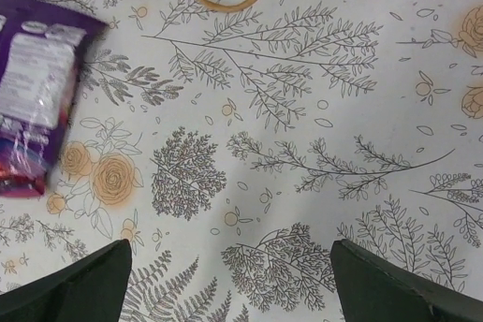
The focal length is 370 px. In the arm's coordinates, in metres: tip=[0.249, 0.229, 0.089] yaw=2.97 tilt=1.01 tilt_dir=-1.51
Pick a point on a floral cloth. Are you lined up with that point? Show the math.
Floral cloth: pixel (353, 107)
Going straight down, the gripper lands at: (280, 244)
Offset right in the picture ≈ 0.046 m
Offset up in the picture ≈ 0.080 m
Picture right, in the arm's axes = (cos(yaw), sin(yaw)) = (cos(2.97), sin(2.97)) = (-0.985, 0.171)
Picture up, in the arm's axes = (-sin(yaw), cos(yaw)) = (-0.171, -0.985)
Move = offset right × picture right + offset up × picture up = 0.046 × (-0.985, 0.171) + 0.080 × (-0.171, -0.985) = (-0.059, -0.071) m
Target = tip + move = (0.249, 0.229) + (-0.059, -0.071) = (0.190, 0.158) m
Length of the move = √((-0.059)² + (-0.071)²) = 0.092 m
Lined up (within 0.02 m)? 0.092 ≥ 0.02, so no
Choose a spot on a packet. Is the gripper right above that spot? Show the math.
Packet: pixel (1, 104)
Going straight down, the gripper lands at: (280, 244)
Offset right in the picture ≈ -0.206 m
Offset up in the picture ≈ 0.105 m
Picture right, in the arm's axes = (cos(yaw), sin(yaw)) = (cos(2.97), sin(2.97)) = (-0.985, 0.171)
Picture up, in the arm's axes = (-sin(yaw), cos(yaw)) = (-0.171, -0.985)
Move = offset right × picture right + offset up × picture up = -0.206 × (-0.985, 0.171) + 0.105 × (-0.171, -0.985) = (0.185, -0.139) m
Target = tip + move = (0.249, 0.229) + (0.185, -0.139) = (0.434, 0.090) m
Length of the move = √(0.185² + (-0.139)²) = 0.231 m
Lined up (within 0.02 m)? 0.231 ≥ 0.02, so no
